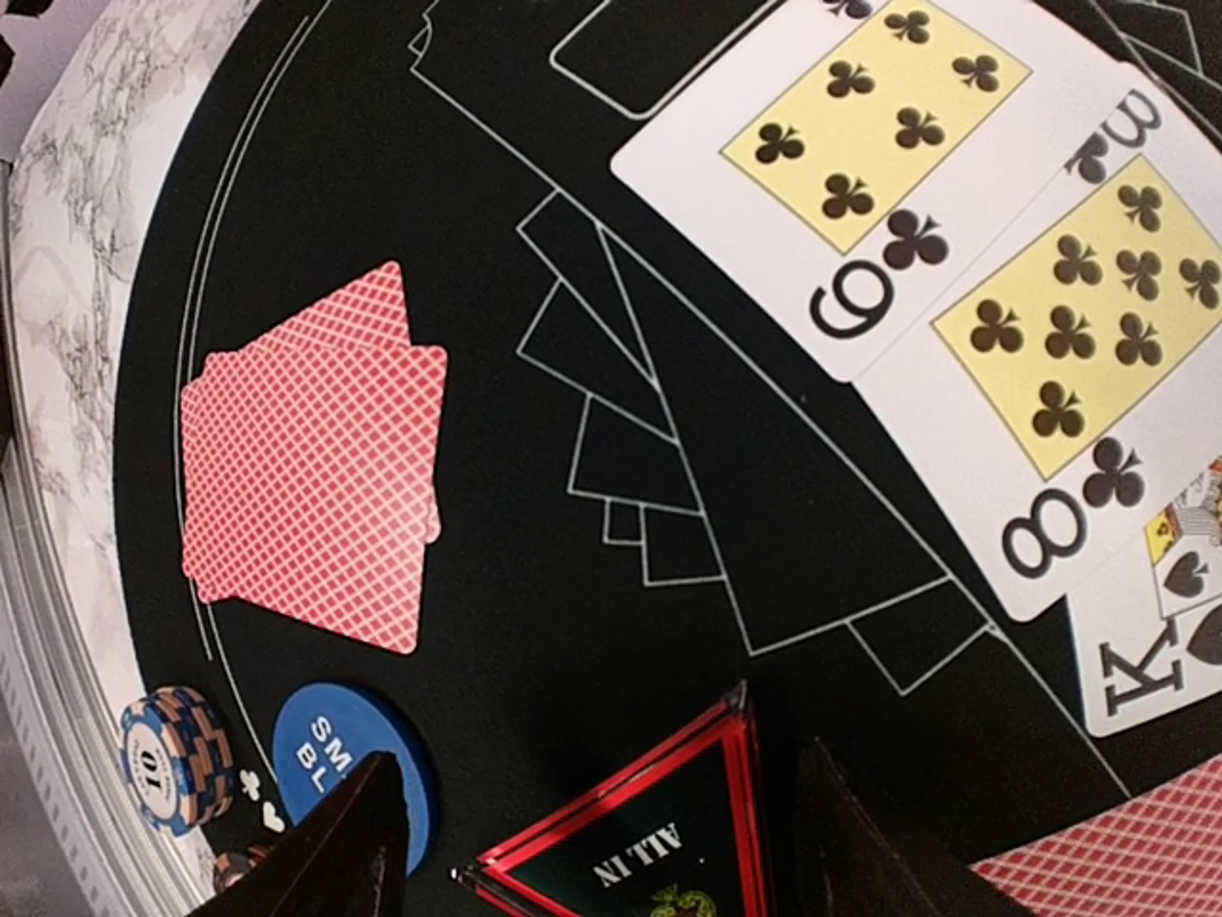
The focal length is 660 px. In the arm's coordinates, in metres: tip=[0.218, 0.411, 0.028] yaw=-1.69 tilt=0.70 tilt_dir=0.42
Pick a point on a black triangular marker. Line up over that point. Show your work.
Black triangular marker: pixel (663, 839)
Going straight down, the gripper lands at: (631, 763)
Gap right in the image ≈ 0.007 m
Gap up in the image ≈ -0.013 m
Image right, in the arm's axes = (cos(yaw), sin(yaw)) = (cos(-1.69), sin(-1.69)) = (-0.119, -0.993)
Image up, in the arm's axes = (-sin(yaw), cos(yaw)) = (0.993, -0.119)
Move = gap right × image right + gap up × image up = 0.007 × (-0.119, -0.993) + (-0.013) × (0.993, -0.119) = (-0.014, -0.005) m
Goal = tip + move = (0.218, 0.411) + (-0.014, -0.005) = (0.204, 0.406) m
Distance to move = √((-0.014)² + (-0.005)²) = 0.015 m
Lined up already (within 0.02 m)? 0.015 < 0.02, so yes
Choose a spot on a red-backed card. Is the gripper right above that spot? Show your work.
Red-backed card: pixel (308, 444)
Going straight down, the gripper lands at: (631, 763)
Gap right in the image ≈ -0.078 m
Gap up in the image ≈ 0.061 m
Image right, in the arm's axes = (cos(yaw), sin(yaw)) = (cos(-1.69), sin(-1.69)) = (-0.119, -0.993)
Image up, in the arm's axes = (-sin(yaw), cos(yaw)) = (0.993, -0.119)
Move = gap right × image right + gap up × image up = -0.078 × (-0.119, -0.993) + 0.061 × (0.993, -0.119) = (0.070, 0.070) m
Goal = tip + move = (0.218, 0.411) + (0.070, 0.070) = (0.288, 0.481) m
Distance to move = √(0.070² + 0.070²) = 0.099 m
Lined up (within 0.02 m)? 0.099 ≥ 0.02, so no
